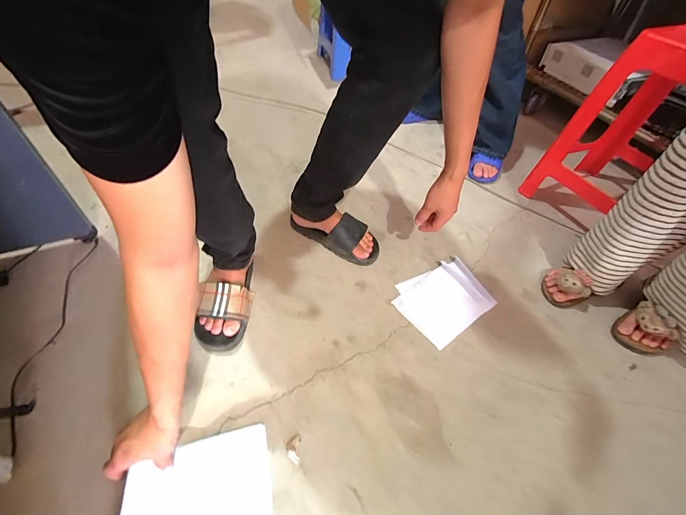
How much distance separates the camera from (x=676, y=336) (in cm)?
60.5

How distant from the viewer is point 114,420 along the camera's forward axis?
1.803ft

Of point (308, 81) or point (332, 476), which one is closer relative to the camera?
point (332, 476)

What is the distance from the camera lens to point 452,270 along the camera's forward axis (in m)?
0.781

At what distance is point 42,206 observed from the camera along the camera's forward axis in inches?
29.53

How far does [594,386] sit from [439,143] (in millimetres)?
836

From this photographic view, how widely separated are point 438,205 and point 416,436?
40.4 centimetres

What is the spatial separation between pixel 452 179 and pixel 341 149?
212 millimetres

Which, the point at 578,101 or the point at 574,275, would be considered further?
the point at 578,101

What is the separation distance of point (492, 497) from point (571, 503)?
11.6cm

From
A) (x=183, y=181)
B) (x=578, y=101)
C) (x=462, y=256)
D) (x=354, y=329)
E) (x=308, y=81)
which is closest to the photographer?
(x=183, y=181)

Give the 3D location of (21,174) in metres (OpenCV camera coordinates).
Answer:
(-0.672, -0.173, 0.678)

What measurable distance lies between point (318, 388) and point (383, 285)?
0.273 m

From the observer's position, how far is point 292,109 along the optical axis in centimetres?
126.9

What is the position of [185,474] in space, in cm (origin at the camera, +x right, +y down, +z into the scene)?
(-24.3, 33.5, 50.0)

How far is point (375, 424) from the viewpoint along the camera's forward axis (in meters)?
0.557

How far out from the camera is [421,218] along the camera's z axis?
2.123 ft

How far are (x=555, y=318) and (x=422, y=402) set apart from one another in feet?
1.187

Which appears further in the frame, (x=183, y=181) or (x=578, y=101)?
(x=578, y=101)

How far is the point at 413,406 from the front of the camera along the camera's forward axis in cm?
57.5

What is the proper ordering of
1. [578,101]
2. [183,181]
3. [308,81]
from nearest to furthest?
1. [183,181]
2. [578,101]
3. [308,81]

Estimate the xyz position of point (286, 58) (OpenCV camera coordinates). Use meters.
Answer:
(-0.257, -0.905, 1.476)

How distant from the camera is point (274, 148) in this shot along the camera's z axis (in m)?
1.135
